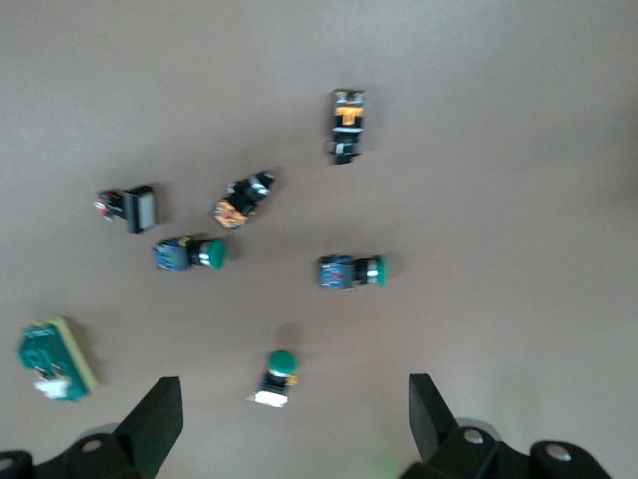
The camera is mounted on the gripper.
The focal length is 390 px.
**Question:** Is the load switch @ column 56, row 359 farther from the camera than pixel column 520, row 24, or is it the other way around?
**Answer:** load switch @ column 56, row 359

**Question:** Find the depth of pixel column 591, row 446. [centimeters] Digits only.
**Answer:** 60.1

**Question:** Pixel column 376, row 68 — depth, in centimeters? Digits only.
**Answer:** 40.2

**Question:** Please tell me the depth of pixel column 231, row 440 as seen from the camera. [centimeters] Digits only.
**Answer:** 61.2

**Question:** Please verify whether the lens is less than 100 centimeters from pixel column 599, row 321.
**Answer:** Yes

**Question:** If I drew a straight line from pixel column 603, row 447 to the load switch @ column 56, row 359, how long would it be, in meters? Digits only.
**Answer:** 0.818

